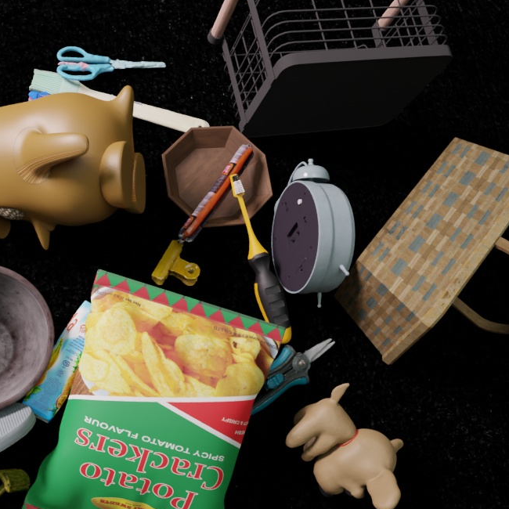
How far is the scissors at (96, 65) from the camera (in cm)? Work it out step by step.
Edges: (59, 49), (163, 68)
Actual span across the line of sight ≈ 12.7 cm
Apparent span = sqrt((163 - 59)^2 + (68 - 49)^2) = 106 px
Focal length ≈ 720 px
Distance from the camera = focal length * actual span / apparent span = 720 * 12.7 / 106 = 86.3 cm
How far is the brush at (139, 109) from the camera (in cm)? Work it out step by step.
Edges: (31, 82), (207, 123)
Actual span across the line of sight ≈ 21.5 cm
Apparent span = sqrt((207 - 31)^2 + (123 - 82)^2) = 181 px
Distance from the camera = focal length * actual span / apparent span = 720 * 21.5 / 181 = 85.5 cm
